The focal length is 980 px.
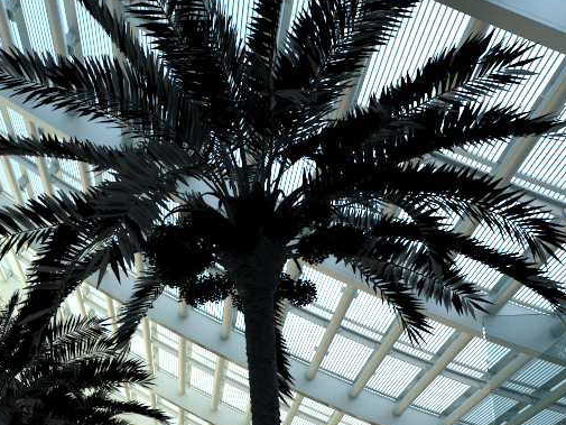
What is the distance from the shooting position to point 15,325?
43.0ft

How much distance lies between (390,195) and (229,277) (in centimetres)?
212

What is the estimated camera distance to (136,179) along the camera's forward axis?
263 inches

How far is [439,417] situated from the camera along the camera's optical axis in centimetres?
1981

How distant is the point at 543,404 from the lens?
4.34 metres

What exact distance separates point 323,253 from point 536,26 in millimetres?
2625

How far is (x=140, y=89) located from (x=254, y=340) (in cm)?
211

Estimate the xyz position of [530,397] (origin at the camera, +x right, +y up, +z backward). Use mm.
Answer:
(1095, -806, -4343)

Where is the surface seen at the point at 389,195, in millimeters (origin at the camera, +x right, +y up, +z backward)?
(743, 101, -7195)

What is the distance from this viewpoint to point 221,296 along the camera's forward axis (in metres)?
8.71

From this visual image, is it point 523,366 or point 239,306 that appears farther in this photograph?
point 239,306

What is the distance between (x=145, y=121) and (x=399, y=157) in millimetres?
1960

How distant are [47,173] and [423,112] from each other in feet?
34.7

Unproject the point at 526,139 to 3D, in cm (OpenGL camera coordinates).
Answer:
(243, 68, -1053)

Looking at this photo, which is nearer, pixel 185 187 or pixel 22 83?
pixel 22 83

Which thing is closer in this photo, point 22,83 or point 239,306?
point 22,83

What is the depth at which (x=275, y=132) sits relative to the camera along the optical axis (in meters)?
7.89

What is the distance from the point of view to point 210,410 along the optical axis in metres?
25.4

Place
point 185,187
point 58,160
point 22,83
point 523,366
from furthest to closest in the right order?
1. point 58,160
2. point 185,187
3. point 22,83
4. point 523,366

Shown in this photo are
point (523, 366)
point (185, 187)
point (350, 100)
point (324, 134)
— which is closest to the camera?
point (523, 366)

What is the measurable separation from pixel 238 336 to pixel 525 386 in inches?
624

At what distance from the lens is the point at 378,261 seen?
951 cm

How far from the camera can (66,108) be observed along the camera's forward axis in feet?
48.3
